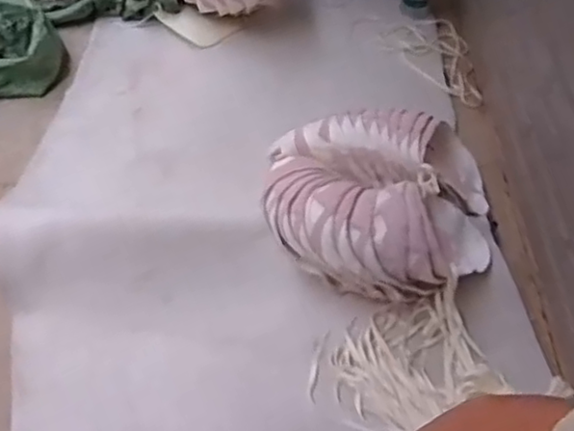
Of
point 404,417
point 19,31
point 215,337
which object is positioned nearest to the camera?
point 404,417

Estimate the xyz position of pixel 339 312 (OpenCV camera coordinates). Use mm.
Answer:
(86, 153, 1040)

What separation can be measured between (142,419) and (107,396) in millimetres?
60

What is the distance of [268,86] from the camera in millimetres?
1396

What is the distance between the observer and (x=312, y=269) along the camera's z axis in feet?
3.367

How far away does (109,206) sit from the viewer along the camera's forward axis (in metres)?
1.152

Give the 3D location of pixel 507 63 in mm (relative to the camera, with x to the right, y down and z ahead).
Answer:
(430, -298, 1234)

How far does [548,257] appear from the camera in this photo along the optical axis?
1040 millimetres

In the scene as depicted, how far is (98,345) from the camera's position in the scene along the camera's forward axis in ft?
3.342

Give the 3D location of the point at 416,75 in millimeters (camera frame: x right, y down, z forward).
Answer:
(283, -304, 1396)

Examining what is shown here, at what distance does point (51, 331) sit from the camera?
39.98 inches

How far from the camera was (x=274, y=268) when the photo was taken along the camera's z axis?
1092mm

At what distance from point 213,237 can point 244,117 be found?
32.3 centimetres

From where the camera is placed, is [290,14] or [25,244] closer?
[25,244]

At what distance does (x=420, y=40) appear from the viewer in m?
1.480

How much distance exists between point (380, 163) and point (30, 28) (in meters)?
0.756

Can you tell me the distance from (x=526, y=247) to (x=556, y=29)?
37.5cm

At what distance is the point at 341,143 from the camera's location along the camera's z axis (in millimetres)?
1107

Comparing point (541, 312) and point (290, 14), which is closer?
point (541, 312)

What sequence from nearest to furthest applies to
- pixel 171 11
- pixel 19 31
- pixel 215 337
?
pixel 215 337, pixel 19 31, pixel 171 11

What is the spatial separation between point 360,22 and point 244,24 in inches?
10.63

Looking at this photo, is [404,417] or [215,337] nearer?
[404,417]

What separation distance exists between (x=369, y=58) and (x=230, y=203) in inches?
20.14
